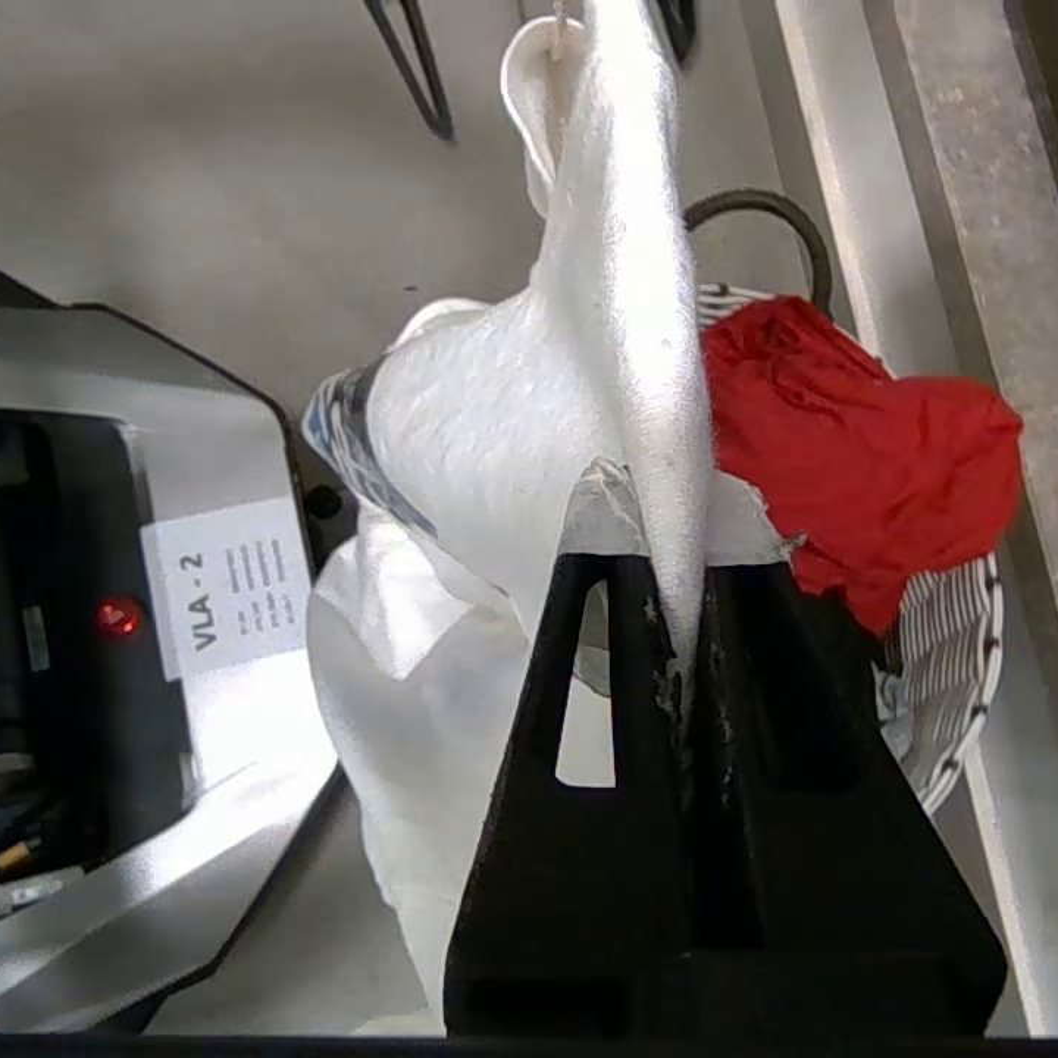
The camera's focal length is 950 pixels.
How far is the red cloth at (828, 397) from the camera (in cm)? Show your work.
Actual span ≈ 20.5 cm
Edge pixels: (757, 305), (957, 564)
Apparent span = √((957 - 757)² + (564 - 305)²) = 327 px
Depth = focal length × actual span / apparent span = 950 × 20.5 / 327 = 59.6 cm
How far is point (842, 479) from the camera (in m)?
0.549
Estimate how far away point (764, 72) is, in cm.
100.4
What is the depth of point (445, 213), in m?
0.947
